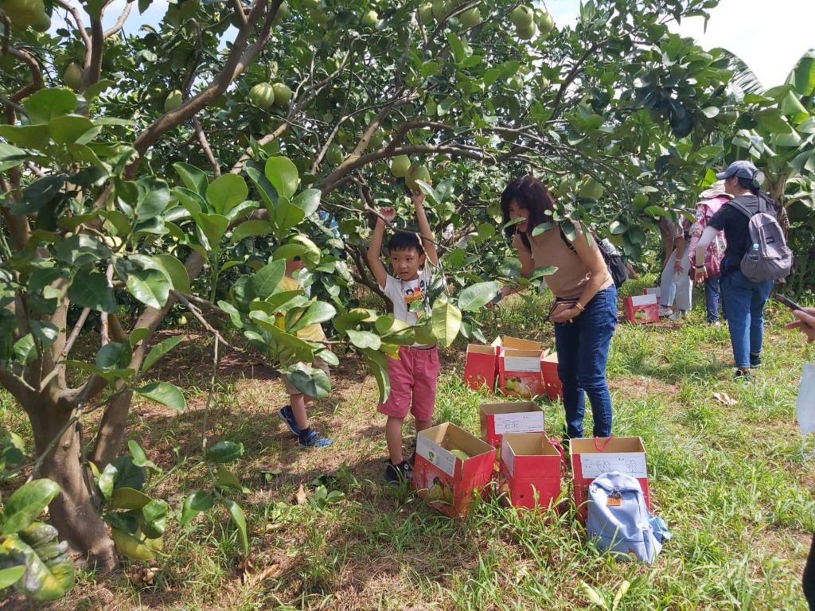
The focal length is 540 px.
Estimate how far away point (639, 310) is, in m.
4.934
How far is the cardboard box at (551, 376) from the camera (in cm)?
325.8
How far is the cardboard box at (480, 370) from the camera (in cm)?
333.2
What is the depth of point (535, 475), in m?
1.964
